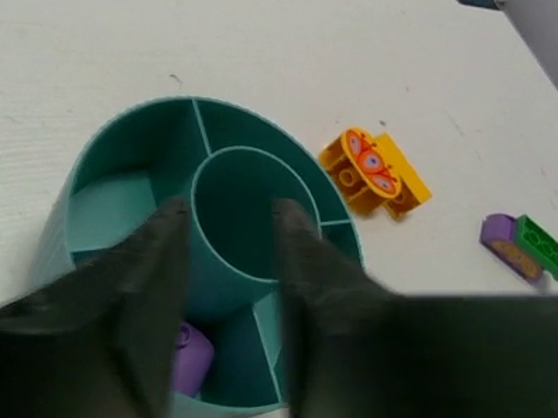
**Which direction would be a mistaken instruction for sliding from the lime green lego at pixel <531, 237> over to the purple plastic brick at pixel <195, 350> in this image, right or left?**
right

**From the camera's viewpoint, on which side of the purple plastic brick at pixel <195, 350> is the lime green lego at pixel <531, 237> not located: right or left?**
left

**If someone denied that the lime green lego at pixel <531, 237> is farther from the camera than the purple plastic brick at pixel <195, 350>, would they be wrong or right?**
wrong

